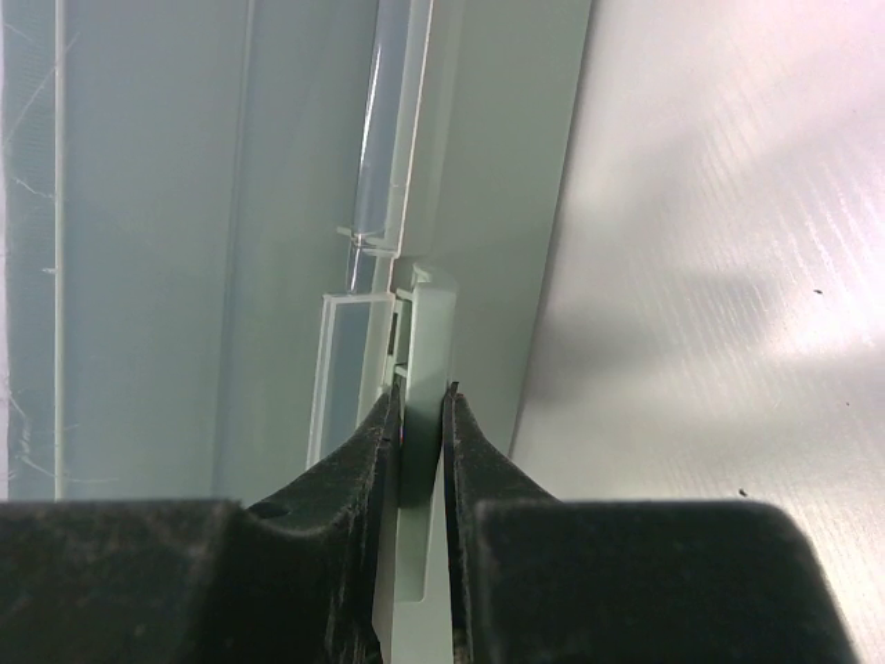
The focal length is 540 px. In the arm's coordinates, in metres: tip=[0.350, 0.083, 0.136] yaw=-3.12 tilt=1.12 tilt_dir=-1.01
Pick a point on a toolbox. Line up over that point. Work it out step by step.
Toolbox: at (166, 208)
Spot straight below the gripper: (634, 381)
Error right in the picture ≈ -0.052 m
Error up in the picture ≈ 0.056 m
Picture right, in the arm's axes = (cos(yaw), sin(yaw)) = (cos(-3.12), sin(-3.12)) = (-1.000, -0.022)
Picture up, in the arm's axes = (-sin(yaw), cos(yaw)) = (0.022, -1.000)
Move = error right * picture right + error up * picture up = -0.052 * (-1.000, -0.022) + 0.056 * (0.022, -1.000) = (0.053, -0.055) m
Target = tip + move = (0.350, 0.083) + (0.053, -0.055) = (0.403, 0.028) m
Length of the move = sqrt(0.053^2 + (-0.055)^2) = 0.076 m
Lined up to begin with (within 0.02 m)? 0.076 >= 0.02, so no
